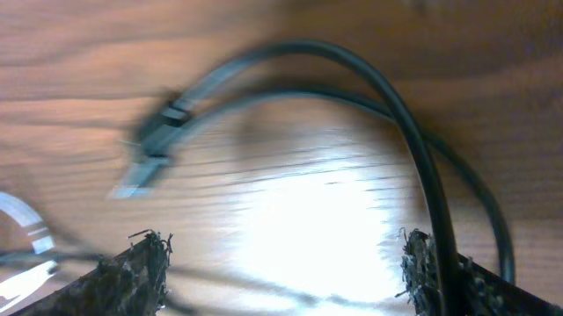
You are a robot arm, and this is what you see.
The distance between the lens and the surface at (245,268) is 144 mm.
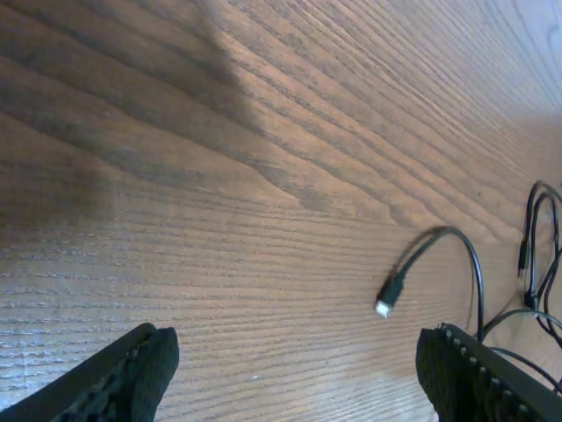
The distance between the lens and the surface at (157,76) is 142 mm.
